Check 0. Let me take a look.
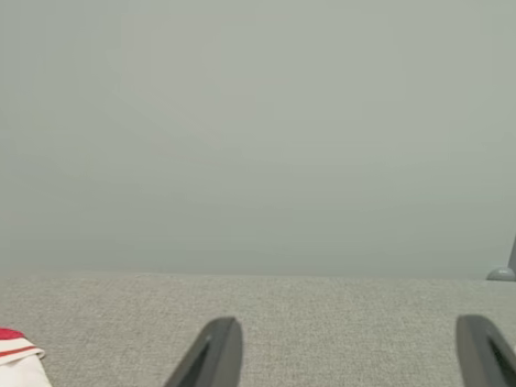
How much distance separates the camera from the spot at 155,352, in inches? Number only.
12.5
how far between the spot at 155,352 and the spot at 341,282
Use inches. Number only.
6.1
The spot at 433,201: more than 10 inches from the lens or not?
Yes.
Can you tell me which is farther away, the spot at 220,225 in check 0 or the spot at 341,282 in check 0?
spot at 220,225 in check 0
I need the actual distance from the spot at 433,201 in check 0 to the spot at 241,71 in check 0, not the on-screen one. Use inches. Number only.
10.9
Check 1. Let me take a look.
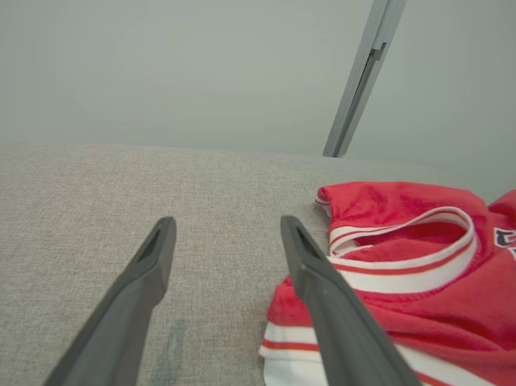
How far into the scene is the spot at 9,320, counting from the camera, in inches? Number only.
4.8
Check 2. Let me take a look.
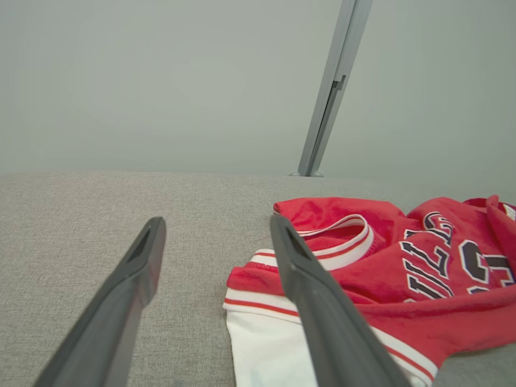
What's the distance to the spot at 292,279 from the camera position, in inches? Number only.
3.2
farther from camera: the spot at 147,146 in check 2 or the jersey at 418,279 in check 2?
spot at 147,146 in check 2
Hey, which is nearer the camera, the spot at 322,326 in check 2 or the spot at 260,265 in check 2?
spot at 322,326 in check 2
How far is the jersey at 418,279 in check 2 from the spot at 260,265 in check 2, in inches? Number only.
5.2
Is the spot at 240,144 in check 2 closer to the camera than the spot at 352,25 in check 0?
No.
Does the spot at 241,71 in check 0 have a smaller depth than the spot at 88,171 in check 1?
No.
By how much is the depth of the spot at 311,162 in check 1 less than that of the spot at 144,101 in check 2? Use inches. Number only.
9.6
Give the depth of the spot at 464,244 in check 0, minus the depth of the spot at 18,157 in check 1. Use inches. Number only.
16.7
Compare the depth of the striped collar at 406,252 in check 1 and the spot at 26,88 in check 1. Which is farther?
spot at 26,88 in check 1
